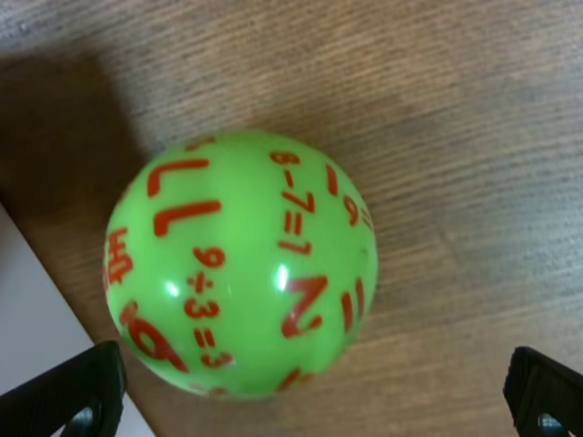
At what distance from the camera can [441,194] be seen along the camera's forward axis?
12.6 centimetres

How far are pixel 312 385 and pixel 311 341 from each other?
0.093 m

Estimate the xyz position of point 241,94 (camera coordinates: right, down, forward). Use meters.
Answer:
(-0.015, -0.038, 0.120)

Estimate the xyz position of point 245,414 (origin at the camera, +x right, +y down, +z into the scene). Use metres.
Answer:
(-0.019, 0.084, 0.169)

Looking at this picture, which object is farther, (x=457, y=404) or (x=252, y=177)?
(x=457, y=404)

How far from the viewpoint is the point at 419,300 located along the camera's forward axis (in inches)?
5.57

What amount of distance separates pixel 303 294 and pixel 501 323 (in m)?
0.105

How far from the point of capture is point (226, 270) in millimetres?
72

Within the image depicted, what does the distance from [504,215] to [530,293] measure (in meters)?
0.034

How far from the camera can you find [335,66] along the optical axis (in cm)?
11.4

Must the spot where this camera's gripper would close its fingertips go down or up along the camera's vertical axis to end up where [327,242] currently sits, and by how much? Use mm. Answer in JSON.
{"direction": "up", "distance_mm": 30}

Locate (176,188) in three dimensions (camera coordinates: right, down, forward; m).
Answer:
(-0.022, -0.006, 0.078)

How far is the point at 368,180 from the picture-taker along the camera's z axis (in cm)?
12.6

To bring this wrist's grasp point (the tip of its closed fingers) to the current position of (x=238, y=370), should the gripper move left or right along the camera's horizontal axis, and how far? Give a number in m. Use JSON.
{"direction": "left", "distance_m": 0.017}

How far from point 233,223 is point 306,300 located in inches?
0.79

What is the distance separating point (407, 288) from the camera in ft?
0.459

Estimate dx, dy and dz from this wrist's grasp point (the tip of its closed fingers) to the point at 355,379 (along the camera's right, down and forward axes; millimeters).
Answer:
(19, 31, 63)

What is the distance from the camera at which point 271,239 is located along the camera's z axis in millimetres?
74

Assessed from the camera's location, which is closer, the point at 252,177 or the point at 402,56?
the point at 252,177

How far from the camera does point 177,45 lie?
4.58 inches

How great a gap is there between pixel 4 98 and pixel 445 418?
19.8 centimetres

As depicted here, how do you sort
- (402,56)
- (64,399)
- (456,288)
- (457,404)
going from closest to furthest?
(64,399) → (402,56) → (456,288) → (457,404)

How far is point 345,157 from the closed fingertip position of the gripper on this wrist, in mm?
62

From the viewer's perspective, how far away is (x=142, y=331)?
78mm

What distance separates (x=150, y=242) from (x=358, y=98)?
74 mm

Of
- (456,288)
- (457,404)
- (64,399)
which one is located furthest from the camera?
(457,404)
